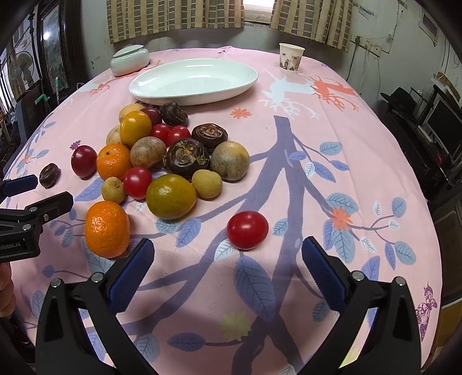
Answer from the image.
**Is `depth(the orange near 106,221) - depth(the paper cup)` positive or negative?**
Negative.

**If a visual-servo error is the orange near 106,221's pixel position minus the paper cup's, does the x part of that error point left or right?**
Left.

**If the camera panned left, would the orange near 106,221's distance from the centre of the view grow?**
No.

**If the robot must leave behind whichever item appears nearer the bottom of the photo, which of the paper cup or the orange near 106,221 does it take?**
The paper cup.

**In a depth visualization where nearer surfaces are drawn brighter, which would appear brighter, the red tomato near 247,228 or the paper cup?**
The red tomato.

